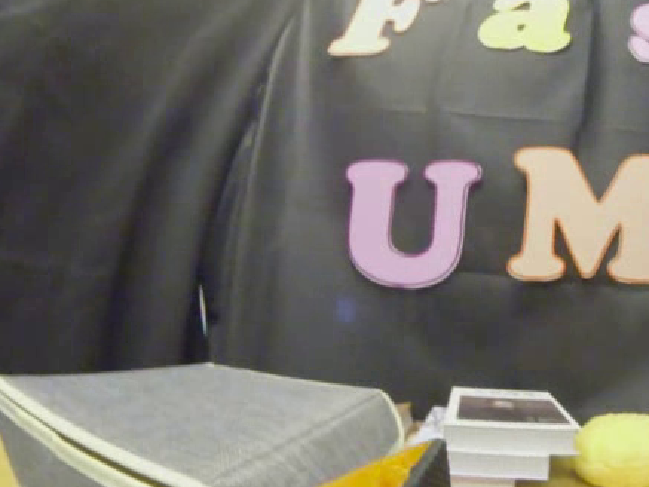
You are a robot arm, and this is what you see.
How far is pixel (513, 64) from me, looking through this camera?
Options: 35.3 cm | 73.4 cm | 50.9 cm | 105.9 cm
105.9 cm
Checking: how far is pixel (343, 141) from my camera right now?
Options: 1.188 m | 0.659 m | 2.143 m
1.188 m
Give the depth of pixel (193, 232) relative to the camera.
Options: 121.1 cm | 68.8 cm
121.1 cm
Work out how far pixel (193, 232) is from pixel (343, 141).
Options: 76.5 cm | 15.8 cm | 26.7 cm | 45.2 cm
45.2 cm
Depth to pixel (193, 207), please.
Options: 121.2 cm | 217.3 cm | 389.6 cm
121.2 cm
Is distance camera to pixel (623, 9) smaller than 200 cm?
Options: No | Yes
Yes
